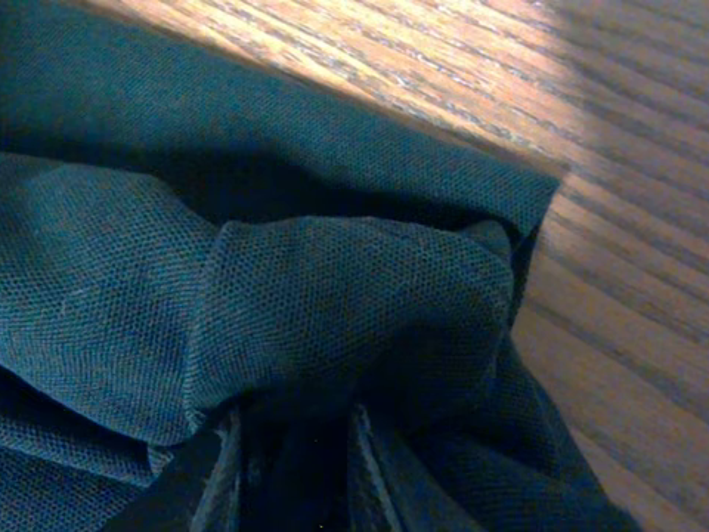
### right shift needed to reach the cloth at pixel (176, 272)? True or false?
False

